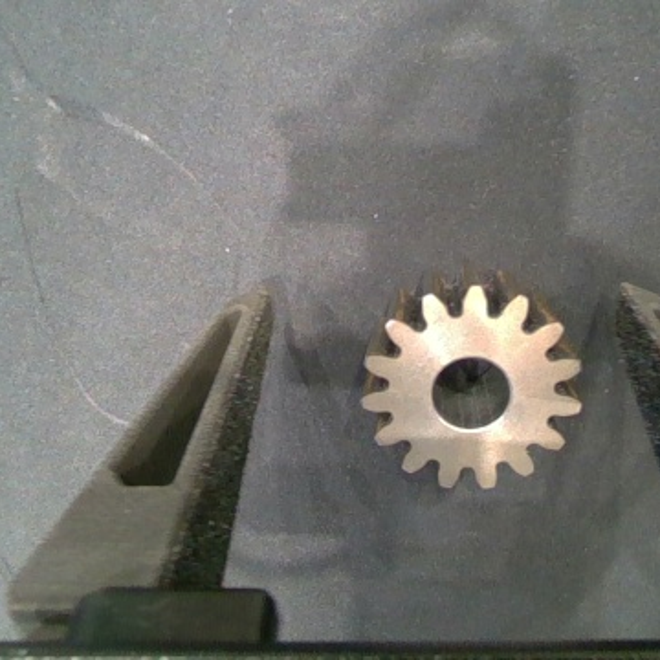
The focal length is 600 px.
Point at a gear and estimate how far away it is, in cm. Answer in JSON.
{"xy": [508, 378], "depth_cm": 10.6}
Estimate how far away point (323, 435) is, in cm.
14.5
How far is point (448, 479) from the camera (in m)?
0.11
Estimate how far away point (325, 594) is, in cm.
16.1
